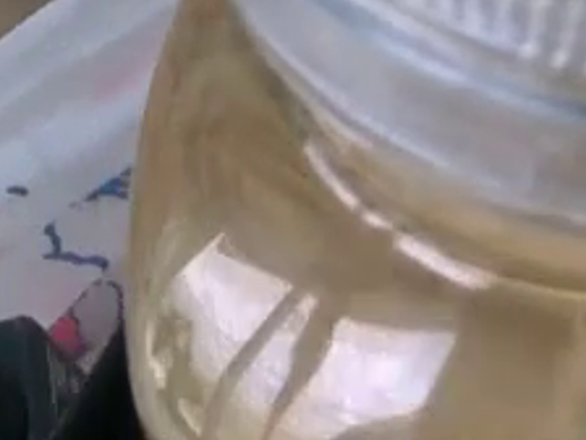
Q: Quick one: depth of the spot at (100, 161)? No need to be exact. Say it as you would aloud.
A: twenty-six centimetres
Q: Can you tell how far the spot at (30, 51) is from the camera? No need to be exact. Say it as you would aloud.
A: twenty-five centimetres
Q: what depth is the spot at (22, 69) at
No need to be exact. Say it as you would aloud.
A: twenty-five centimetres
Q: What is the depth value of the spot at (51, 43)? No need to be exact. Say it as you would aloud.
A: twenty-five centimetres
Q: So how far away from us is the spot at (71, 226) in this picture? No need to be exact. Say it as you would aloud.
A: twenty-seven centimetres
Q: What's the z-distance of the spot at (74, 77) from the camera? No need to be exact. Say it as you would aloud.
A: twenty-five centimetres
Q: How long would a straight line from the spot at (30, 51) to the spot at (100, 161) be? No need to be exact. Say it as you would aloud.
A: four centimetres
